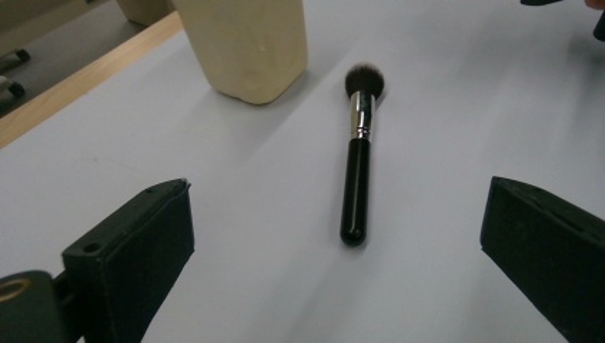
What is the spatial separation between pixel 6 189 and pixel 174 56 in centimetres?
20.4

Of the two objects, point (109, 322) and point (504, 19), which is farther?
point (504, 19)

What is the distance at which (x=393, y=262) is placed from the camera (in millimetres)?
187

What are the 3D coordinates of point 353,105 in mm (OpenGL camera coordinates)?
(40, 54, -249)

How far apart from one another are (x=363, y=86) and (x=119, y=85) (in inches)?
10.30

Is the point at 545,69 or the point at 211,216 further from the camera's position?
the point at 545,69

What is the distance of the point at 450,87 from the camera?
274 millimetres

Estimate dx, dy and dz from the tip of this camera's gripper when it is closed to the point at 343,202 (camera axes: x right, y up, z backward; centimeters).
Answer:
(1.8, -1.4, -10.3)

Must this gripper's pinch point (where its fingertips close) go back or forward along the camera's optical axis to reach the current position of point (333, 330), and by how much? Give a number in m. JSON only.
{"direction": "forward", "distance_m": 0.055}

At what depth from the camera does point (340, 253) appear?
194mm

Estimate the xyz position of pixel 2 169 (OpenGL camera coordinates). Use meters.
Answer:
(-0.267, 0.002, -0.273)

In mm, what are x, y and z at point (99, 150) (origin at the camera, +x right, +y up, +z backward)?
(-182, 19, -275)

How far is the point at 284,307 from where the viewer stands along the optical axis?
178 mm

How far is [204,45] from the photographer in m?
0.250

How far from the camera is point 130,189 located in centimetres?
24.4

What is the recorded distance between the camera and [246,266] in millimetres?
196

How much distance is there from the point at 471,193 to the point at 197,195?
19.5cm

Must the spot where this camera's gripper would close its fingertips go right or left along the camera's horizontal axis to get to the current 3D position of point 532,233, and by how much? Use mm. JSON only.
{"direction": "right", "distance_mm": 48}

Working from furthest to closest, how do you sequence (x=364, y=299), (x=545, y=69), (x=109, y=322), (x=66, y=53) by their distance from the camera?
1. (x=66, y=53)
2. (x=545, y=69)
3. (x=364, y=299)
4. (x=109, y=322)

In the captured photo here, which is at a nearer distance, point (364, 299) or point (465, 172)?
point (364, 299)

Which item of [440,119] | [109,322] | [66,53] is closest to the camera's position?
[109,322]

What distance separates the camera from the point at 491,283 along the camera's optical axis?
6.85 inches

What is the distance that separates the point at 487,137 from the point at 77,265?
26.0 centimetres

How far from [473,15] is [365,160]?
0.824ft

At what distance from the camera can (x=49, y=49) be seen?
167.6 cm

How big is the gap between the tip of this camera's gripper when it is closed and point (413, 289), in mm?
102

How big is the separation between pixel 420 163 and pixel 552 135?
10.4 cm
